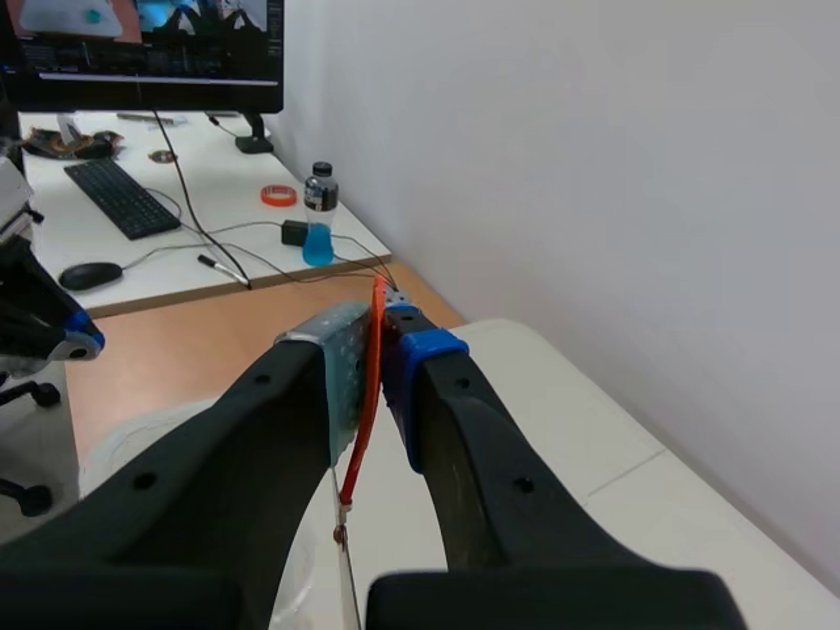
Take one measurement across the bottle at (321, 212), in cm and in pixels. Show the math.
True size ≈ 22.3 cm
Endpoints: (320, 265), (322, 162)
Size in pixels = √((322 - 320)² + (265 - 162)²) = 103 px
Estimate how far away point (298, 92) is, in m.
1.435
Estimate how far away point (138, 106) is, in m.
1.200
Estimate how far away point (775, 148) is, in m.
0.533
